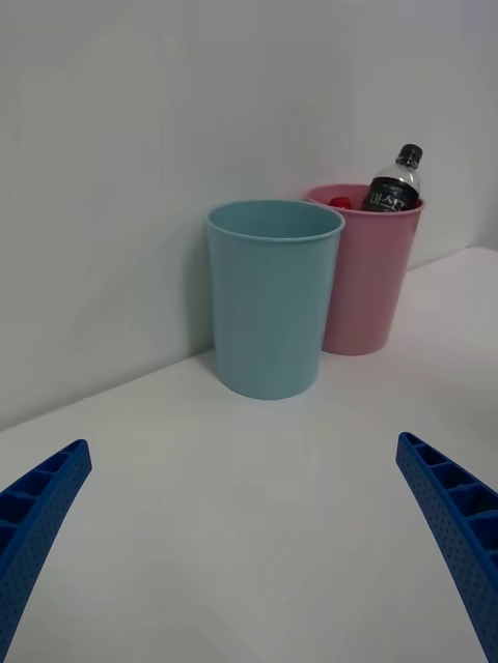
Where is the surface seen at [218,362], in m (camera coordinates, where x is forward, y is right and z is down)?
(0.560, -0.040, 0.039)

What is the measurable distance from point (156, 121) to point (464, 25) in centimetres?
56.7

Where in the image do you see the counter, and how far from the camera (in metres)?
(250,518), 0.391 metres

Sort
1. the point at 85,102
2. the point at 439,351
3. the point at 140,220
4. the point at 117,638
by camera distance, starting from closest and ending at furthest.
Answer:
1. the point at 117,638
2. the point at 85,102
3. the point at 140,220
4. the point at 439,351

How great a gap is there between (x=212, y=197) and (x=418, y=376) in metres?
0.380

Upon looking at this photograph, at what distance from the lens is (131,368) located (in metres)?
0.569

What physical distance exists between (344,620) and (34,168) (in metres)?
0.484

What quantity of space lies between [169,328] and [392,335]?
0.364m

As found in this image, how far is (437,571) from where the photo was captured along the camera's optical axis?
340 mm

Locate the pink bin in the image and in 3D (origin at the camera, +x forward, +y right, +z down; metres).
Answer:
(365, 285), at (0.558, 0.162, -0.066)

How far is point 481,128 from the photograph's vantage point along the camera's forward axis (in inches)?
32.15

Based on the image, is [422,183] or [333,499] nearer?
[333,499]

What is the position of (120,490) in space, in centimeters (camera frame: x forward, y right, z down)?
(41.8, -13.0, 16.2)

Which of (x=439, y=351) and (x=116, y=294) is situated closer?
(x=116, y=294)

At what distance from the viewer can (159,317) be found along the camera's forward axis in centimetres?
56.0

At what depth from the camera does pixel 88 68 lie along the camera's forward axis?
0.385m

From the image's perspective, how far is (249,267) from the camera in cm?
43.9

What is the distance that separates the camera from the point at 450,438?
47.7 cm

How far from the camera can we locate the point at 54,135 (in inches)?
15.51
